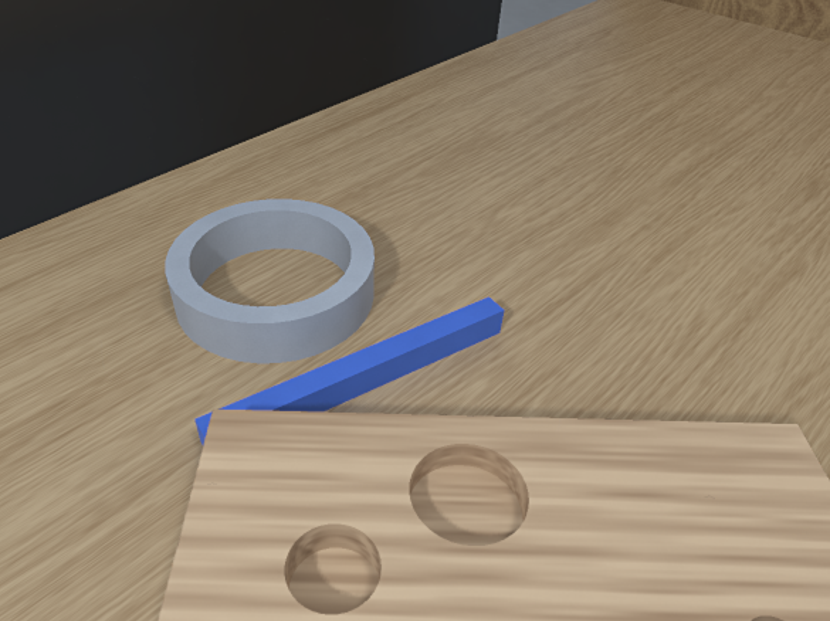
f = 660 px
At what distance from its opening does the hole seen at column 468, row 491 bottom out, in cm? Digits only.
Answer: 1.2
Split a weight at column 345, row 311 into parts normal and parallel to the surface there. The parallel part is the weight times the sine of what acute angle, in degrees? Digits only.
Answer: 90
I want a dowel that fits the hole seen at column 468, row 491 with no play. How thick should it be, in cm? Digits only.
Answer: 3.8
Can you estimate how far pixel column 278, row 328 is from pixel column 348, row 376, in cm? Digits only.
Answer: 3.7
